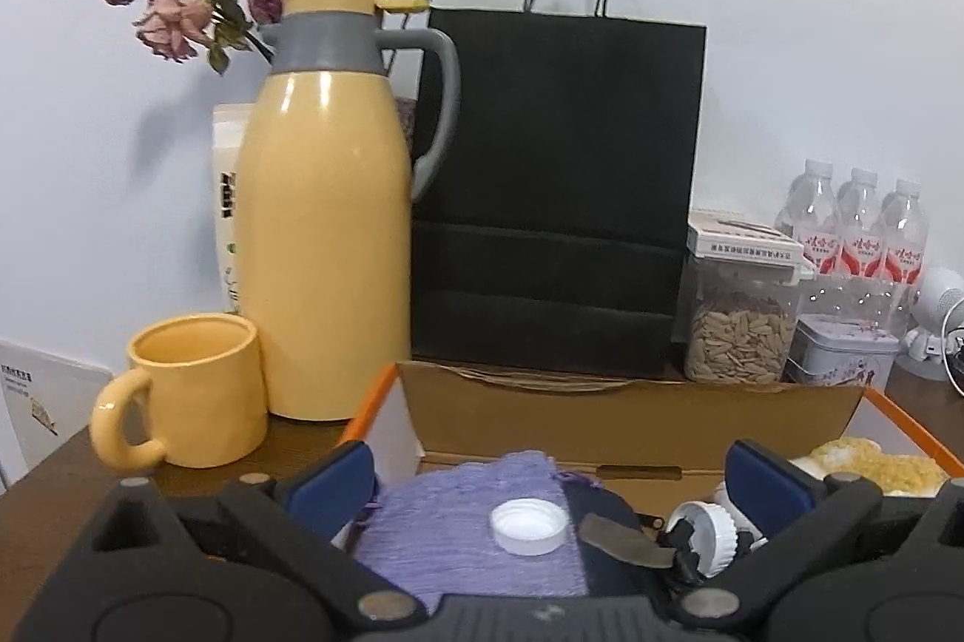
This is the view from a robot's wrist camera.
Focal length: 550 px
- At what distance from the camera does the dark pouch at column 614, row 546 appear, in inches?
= 8.7
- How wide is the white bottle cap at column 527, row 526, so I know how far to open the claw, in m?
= 0.030
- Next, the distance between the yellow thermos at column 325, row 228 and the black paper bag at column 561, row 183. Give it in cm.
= 21.6
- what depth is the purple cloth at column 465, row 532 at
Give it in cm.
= 21.1
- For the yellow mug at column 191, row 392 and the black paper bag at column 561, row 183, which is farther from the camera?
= black paper bag
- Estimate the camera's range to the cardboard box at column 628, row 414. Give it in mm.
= 345
